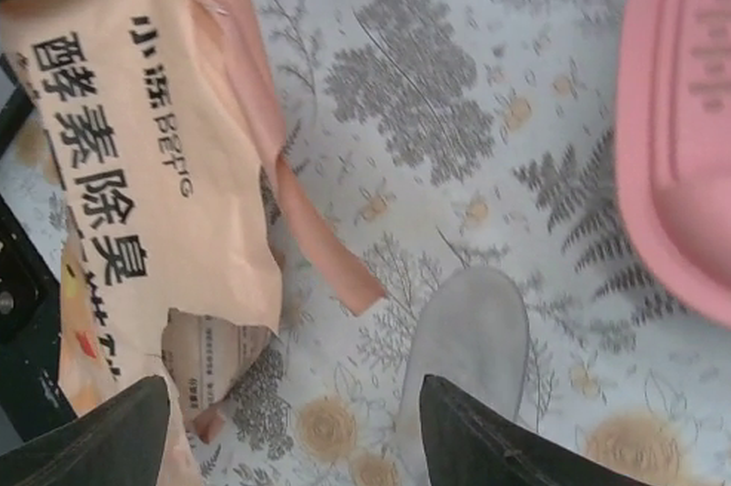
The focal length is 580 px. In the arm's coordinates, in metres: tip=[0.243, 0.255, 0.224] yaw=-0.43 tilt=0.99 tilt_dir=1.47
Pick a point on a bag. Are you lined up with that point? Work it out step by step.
Bag: at (141, 62)
Where the gripper would land if lowered vertically: (458, 362)
Error right in the picture ~ -0.077 m
Error up in the picture ~ 0.115 m
Picture right, in the arm's axes = (cos(yaw), sin(yaw)) = (cos(-0.43), sin(-0.43)) = (0.909, -0.417)
Picture up, in the arm's axes = (-sin(yaw), cos(yaw)) = (0.417, 0.909)
Move = error right * picture right + error up * picture up = -0.077 * (0.909, -0.417) + 0.115 * (0.417, 0.909) = (-0.022, 0.137) m
New position = tip + move = (0.243, 0.255) + (-0.022, 0.137) = (0.221, 0.392) m
Distance to move = sqrt((-0.022)**2 + 0.137**2) = 0.139 m
Lined up (within 0.02 m)? 0.139 >= 0.02, so no
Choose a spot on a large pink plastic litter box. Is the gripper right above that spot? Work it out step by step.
Large pink plastic litter box: at (694, 74)
Where the gripper would land if lowered vertically: (458, 362)
Error right in the picture ~ 0.106 m
Error up in the picture ~ 0.110 m
Picture right, in the arm's axes = (cos(yaw), sin(yaw)) = (cos(-0.43), sin(-0.43)) = (0.909, -0.417)
Picture up, in the arm's axes = (-sin(yaw), cos(yaw)) = (0.417, 0.909)
Move = error right * picture right + error up * picture up = 0.106 * (0.909, -0.417) + 0.110 * (0.417, 0.909) = (0.142, 0.056) m
New position = tip + move = (0.243, 0.255) + (0.142, 0.056) = (0.385, 0.311) m
Distance to move = sqrt(0.142**2 + 0.056**2) = 0.153 m
Lined up (within 0.02 m)? 0.153 >= 0.02, so no
